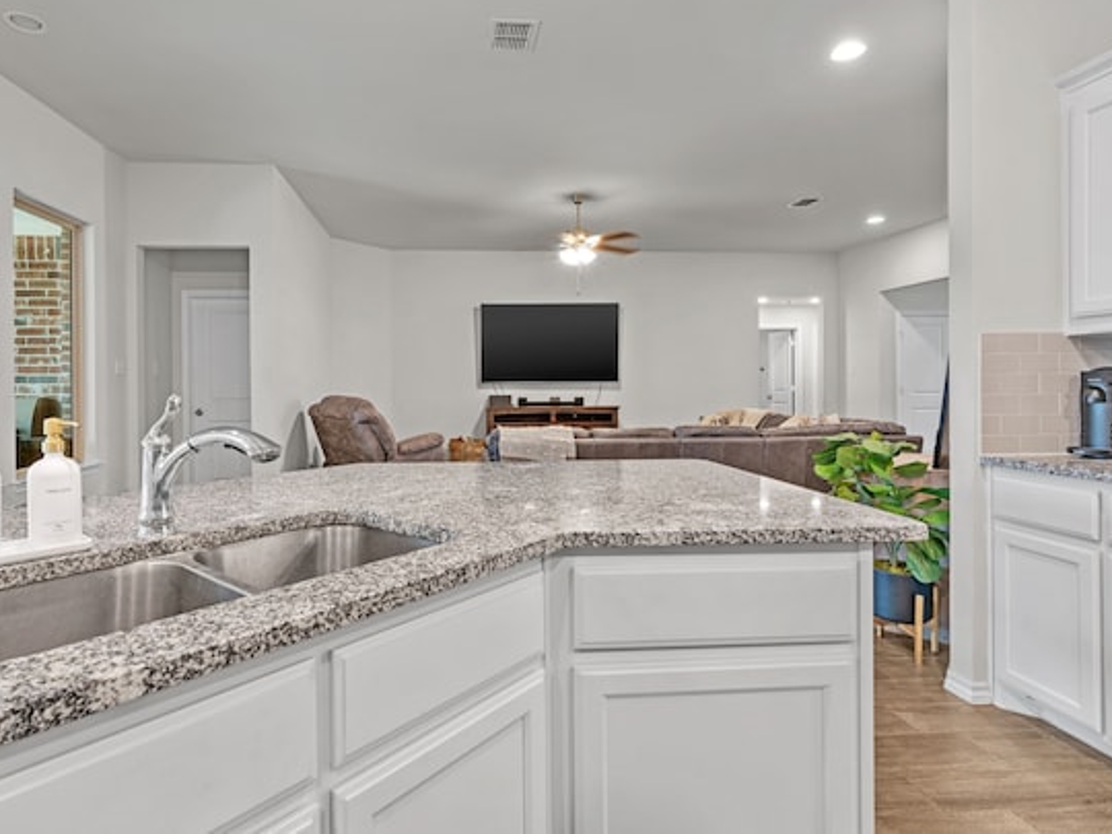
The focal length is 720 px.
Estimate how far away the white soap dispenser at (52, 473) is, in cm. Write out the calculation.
Opposite edges: (51, 417), (56, 544)
True span ≈ 20.8 cm
Span in pixels = √((56 - 51)² + (544 - 417)²) = 127 px
Distance = focal length × true span / span in pixels = 720 × 20.8 / 127 = 117.9 cm
